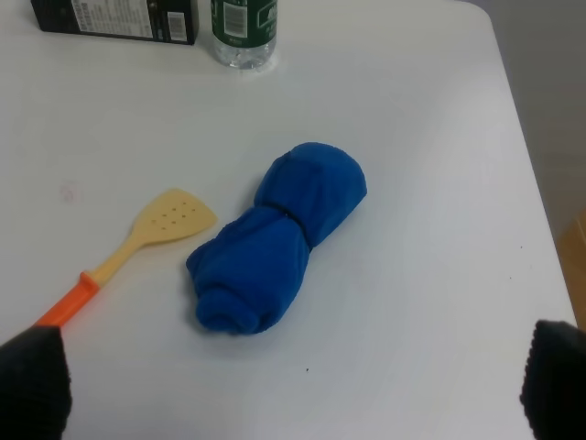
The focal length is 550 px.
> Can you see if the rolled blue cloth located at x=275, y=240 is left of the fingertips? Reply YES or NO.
YES
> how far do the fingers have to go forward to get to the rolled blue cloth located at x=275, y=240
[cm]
23.8 centimetres
